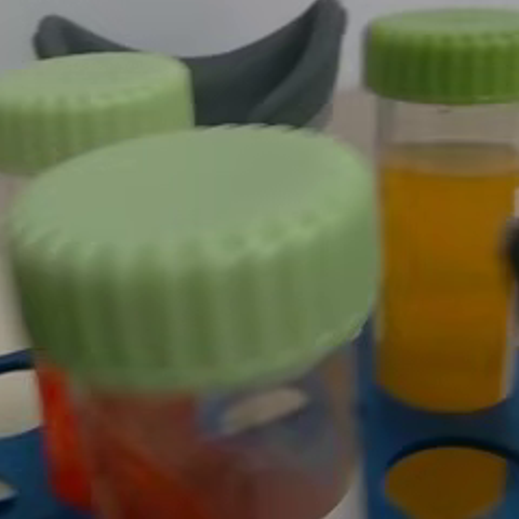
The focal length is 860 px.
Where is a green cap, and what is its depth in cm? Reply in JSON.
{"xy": [191, 260], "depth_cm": 6.6}
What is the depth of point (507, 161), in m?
0.154
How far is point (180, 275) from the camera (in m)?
0.066
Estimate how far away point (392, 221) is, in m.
0.163
